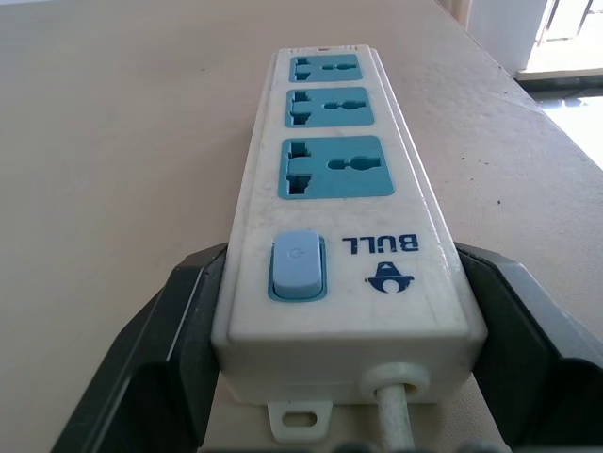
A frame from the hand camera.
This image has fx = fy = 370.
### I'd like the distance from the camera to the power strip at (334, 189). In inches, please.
4.2 inches

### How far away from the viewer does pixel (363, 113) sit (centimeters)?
14.0 centimeters

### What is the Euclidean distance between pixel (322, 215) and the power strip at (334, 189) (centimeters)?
1.2 centimeters

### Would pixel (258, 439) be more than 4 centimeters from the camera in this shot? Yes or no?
yes

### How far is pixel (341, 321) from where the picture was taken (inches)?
2.9 inches

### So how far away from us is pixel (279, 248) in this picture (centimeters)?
8.9 centimeters

